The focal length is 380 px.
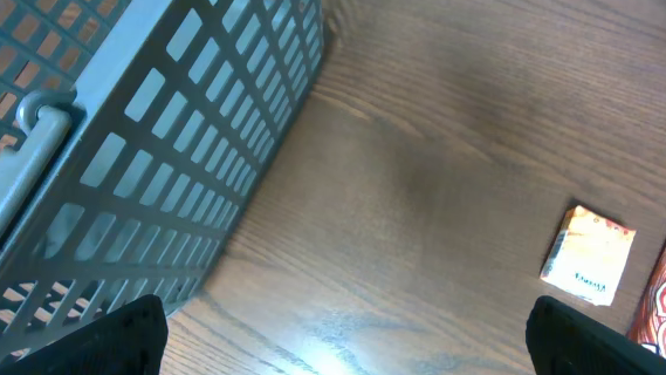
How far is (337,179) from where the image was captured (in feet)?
1.328

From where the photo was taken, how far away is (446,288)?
0.363 m

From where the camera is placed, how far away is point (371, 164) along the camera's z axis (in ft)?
1.325

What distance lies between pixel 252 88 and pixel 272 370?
0.263 meters

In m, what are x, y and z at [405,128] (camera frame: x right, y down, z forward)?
(0.079, -0.064, 0.409)

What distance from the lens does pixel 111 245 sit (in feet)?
0.682

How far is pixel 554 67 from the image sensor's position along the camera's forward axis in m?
0.405

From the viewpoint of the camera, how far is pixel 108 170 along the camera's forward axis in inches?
7.04

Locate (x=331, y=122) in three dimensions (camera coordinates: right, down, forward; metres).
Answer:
(-0.001, -0.072, 0.422)

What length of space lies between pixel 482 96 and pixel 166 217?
33.5 centimetres

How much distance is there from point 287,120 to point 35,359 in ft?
1.090

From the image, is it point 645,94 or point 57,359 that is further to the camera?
point 645,94

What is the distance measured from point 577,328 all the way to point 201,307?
1.235ft

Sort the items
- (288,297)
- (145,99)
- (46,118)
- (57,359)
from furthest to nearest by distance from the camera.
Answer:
(288,297)
(145,99)
(46,118)
(57,359)

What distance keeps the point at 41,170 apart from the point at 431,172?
331mm

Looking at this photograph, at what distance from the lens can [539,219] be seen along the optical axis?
36.6cm

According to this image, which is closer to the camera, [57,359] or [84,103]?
[57,359]

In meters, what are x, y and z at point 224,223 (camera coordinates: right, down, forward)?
(-0.099, 0.032, 0.349)

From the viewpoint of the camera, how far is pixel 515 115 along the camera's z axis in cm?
39.6

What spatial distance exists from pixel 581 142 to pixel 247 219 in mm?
355

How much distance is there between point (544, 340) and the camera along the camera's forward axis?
0.087m

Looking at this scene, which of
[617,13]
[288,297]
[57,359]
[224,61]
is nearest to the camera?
[57,359]
